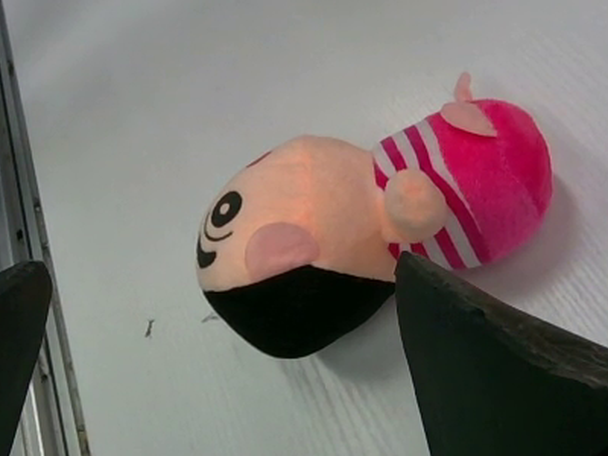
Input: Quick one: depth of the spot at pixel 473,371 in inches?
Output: 4.1
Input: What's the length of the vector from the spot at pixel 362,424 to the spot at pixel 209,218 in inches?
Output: 5.1
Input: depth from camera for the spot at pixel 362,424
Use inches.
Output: 12.3
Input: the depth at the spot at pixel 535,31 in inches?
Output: 13.5
